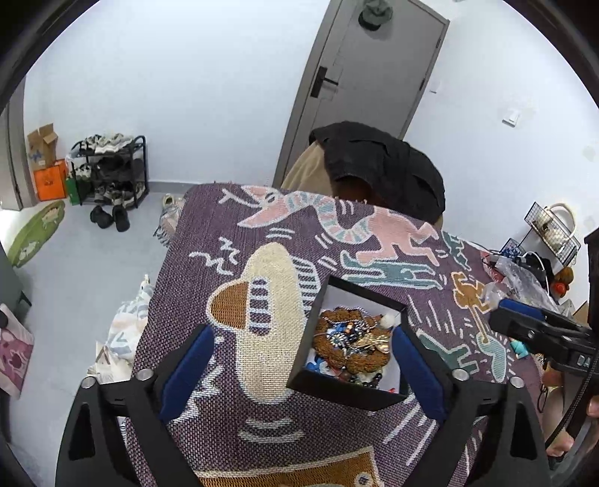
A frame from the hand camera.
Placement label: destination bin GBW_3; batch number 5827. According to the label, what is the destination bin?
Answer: The destination bin is GBW_3.
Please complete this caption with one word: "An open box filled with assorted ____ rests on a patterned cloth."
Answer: Jewelry
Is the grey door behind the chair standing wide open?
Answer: No, the grey door is closed.
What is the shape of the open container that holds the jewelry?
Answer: Square or rectangular box
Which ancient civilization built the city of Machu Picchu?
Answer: The Inca civilization
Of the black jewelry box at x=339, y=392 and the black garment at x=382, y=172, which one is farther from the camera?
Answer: the black garment
